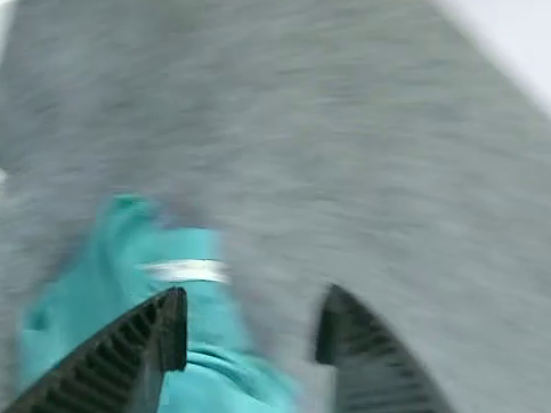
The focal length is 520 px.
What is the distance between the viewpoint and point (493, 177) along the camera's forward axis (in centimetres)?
32.6

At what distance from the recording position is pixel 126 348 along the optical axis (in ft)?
0.329

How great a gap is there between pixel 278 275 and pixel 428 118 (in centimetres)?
14.0

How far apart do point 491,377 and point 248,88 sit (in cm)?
20.8

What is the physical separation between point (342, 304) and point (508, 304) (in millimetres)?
217

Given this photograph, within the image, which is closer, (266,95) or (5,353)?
(5,353)

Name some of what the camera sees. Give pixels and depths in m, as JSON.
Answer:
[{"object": "teal shirt", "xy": [207, 387], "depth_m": 0.221}]

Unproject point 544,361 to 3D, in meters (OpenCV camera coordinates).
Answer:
(0.147, 0.084, 0.299)

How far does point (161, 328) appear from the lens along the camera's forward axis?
11.0cm

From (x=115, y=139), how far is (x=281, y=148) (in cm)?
9.4

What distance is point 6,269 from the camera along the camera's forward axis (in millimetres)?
252

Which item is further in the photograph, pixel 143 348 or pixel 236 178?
pixel 236 178

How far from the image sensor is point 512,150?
336mm

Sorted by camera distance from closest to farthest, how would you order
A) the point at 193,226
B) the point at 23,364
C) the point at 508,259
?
the point at 23,364 → the point at 193,226 → the point at 508,259

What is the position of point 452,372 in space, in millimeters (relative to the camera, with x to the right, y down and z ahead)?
(92, 87, 284)

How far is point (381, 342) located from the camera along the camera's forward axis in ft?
0.350

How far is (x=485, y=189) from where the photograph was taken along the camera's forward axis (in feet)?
1.058

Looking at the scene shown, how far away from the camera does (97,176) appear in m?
0.275
